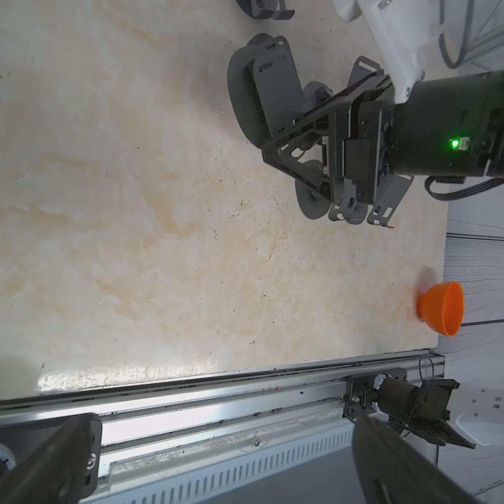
**Does the orange bowl at x=442, y=305 surpass 19 centimetres in width? True or false?**
False

**Could you estimate how far the orange bowl at x=442, y=305 is from the camera? Answer in a sentence.**
The camera is 57.4 centimetres from the orange bowl at x=442, y=305.

